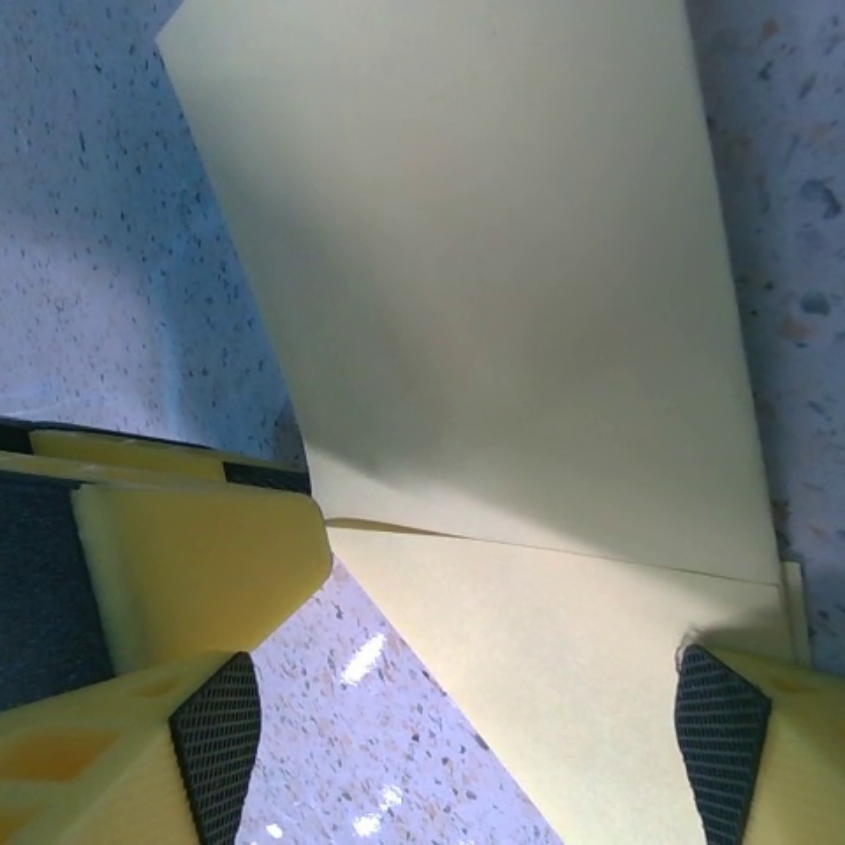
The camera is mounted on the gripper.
The paper at (492, 300) relative to the end effector axis, up/down, as seen from the wrist camera? I need it in inches. 1.8 up
How much further along its pointing direction must the tool tip go to reach the level of the paper at (492, 300)? I need it in inches. 1.2
